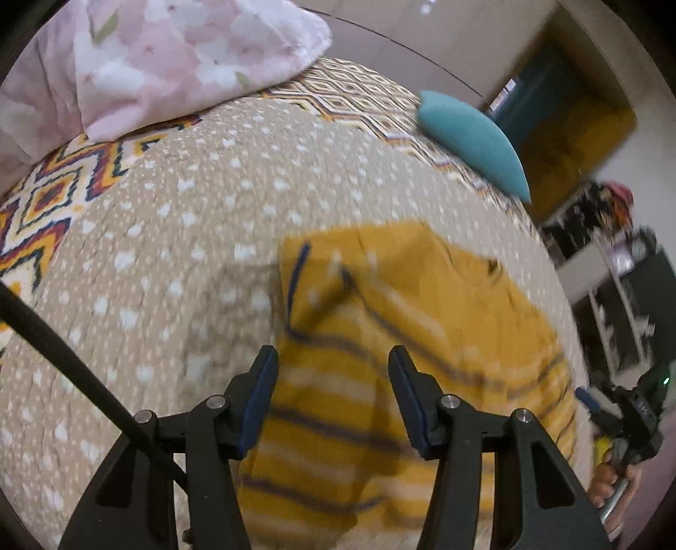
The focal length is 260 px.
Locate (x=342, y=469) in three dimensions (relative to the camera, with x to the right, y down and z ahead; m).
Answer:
(0.004, 0.091, 0.103)

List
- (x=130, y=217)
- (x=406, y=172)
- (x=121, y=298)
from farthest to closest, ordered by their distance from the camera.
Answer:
(x=406, y=172) > (x=130, y=217) > (x=121, y=298)

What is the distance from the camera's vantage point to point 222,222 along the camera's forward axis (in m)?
0.196

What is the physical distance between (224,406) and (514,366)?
263mm

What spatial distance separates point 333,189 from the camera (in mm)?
280

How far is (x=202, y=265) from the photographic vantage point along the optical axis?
17.0 cm

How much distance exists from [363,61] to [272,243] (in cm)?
191.3

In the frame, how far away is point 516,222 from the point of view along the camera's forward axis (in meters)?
0.551

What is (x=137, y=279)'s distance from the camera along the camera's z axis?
0.142 meters

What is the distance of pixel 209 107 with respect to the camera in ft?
0.945

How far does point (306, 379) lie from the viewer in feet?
0.402

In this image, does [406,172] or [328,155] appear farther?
[406,172]

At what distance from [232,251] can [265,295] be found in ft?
0.142

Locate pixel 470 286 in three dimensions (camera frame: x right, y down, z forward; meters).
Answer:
(0.156, 0.004, 0.270)

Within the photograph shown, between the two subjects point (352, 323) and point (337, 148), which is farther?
point (337, 148)

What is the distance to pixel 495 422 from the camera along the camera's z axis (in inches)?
2.59

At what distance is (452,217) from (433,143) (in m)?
0.352

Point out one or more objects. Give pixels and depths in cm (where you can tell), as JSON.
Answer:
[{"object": "teal pillow", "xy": [472, 140], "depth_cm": 53.7}, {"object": "black cable", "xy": [63, 360]}, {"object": "pink floral duvet", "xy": [148, 63]}, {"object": "beige spotted bedspread", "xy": [190, 203], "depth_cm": 19.1}, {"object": "mustard-yellow sweater", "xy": [402, 296], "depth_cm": 17.4}]
